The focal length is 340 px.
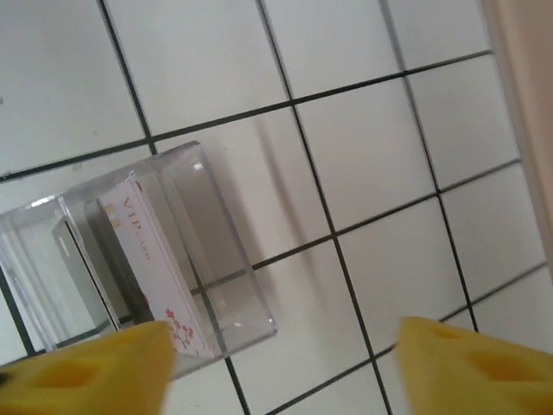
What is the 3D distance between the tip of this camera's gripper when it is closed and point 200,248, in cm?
13.7

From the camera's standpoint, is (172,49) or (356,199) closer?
(172,49)

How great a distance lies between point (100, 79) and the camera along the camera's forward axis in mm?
204

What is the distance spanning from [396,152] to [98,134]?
0.21 metres

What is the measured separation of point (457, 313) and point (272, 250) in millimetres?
171

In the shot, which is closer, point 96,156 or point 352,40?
point 96,156

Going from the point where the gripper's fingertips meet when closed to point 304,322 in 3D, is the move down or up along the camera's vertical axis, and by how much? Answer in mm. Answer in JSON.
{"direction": "down", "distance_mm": 45}

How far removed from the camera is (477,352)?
69 mm

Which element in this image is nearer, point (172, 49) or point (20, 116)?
point (20, 116)

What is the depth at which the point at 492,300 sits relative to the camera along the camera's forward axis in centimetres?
29.5

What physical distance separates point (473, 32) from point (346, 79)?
0.14 meters

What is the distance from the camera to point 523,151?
30.7 cm

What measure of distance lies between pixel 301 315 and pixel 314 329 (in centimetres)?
1.6

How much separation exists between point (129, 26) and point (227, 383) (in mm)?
236

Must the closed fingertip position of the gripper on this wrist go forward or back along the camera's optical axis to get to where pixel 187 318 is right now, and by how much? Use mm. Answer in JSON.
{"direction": "forward", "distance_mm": 69}

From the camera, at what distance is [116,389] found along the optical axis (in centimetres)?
6.0

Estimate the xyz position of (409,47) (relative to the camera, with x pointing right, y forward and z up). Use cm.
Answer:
(10.8, 27.2, 13.1)

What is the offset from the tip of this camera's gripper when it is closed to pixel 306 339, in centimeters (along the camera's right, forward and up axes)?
(1.9, 14.9, -5.7)

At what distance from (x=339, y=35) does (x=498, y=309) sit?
10.46 inches

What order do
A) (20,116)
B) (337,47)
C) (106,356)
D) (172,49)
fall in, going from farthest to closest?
(337,47)
(172,49)
(20,116)
(106,356)

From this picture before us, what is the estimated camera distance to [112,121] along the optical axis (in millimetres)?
206

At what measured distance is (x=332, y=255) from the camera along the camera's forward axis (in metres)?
0.25

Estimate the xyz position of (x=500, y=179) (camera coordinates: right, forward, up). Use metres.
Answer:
(0.199, 0.299, 0.028)

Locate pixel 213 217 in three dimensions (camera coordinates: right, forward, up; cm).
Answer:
(-4.1, 22.3, -0.4)

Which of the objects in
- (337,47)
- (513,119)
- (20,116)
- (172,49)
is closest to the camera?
(20,116)

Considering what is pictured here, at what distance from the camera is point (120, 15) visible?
0.682ft

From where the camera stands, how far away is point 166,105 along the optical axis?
0.22 meters
